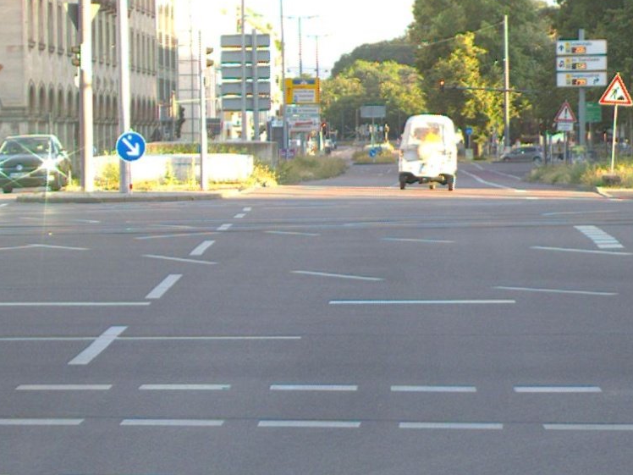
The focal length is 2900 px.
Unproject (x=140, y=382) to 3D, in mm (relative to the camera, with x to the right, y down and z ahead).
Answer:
(-1019, 832, 16889)

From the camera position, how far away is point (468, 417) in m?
15.2

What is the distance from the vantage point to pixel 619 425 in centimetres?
1488

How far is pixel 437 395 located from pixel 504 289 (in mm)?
8231

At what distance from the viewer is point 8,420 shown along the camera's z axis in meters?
15.0

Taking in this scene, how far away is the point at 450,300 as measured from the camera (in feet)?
75.8

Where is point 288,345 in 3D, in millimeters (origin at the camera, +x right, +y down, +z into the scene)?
(-180, 707, 19208)

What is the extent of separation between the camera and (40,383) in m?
16.8

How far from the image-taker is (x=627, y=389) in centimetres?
1656

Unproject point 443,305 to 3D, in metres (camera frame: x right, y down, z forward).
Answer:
(1.00, 0.53, 22.80)

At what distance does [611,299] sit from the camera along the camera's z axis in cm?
2329

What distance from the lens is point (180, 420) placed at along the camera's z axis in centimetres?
1502

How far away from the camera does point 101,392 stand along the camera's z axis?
16391 millimetres
